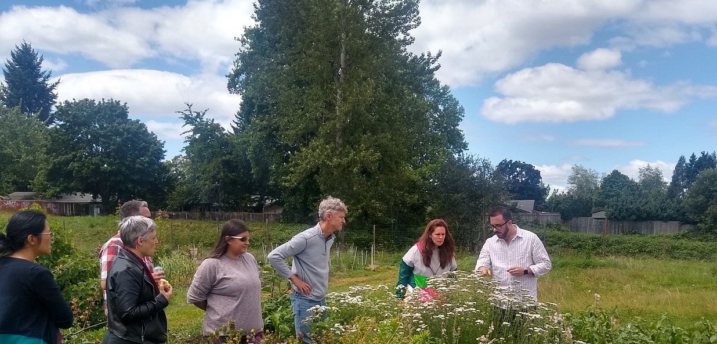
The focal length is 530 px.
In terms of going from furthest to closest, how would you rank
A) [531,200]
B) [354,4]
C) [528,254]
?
1. [531,200]
2. [354,4]
3. [528,254]

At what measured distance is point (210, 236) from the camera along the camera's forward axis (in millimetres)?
22586

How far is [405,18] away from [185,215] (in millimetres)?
22907

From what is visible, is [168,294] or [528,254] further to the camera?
[528,254]

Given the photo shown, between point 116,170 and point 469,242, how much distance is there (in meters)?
27.3

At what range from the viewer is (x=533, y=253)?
4409 mm

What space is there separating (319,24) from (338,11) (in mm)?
947

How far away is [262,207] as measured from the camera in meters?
42.3

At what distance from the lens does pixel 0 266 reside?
115 inches

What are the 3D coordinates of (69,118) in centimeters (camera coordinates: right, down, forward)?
(-1984, -365, 3690)

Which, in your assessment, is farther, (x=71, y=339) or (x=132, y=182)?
(x=132, y=182)

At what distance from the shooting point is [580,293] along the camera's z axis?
30.5 ft

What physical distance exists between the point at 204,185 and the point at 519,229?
3386 cm

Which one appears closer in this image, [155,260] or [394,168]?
[155,260]

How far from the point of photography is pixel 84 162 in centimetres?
3602

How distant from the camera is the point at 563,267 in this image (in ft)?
45.2

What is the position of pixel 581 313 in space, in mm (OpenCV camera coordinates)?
(2126, 1345, 4921)

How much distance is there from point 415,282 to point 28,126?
55.6 metres

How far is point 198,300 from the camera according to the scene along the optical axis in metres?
3.58

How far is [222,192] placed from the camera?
3651 cm

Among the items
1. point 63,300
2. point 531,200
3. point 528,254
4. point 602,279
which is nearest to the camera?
point 63,300

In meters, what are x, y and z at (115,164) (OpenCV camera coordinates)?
(-16.58, -0.53, 36.43)

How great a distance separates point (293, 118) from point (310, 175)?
3.72 meters
